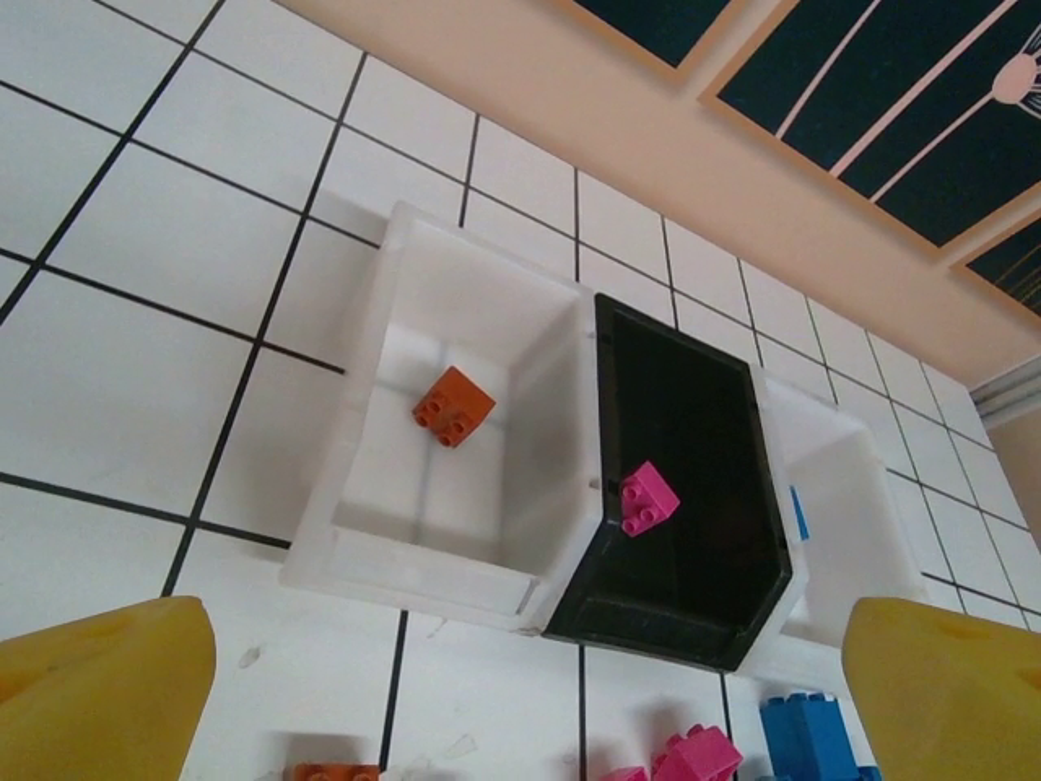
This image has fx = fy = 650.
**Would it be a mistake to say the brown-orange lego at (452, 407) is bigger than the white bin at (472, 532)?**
yes

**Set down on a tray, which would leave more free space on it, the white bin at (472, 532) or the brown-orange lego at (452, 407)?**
the brown-orange lego

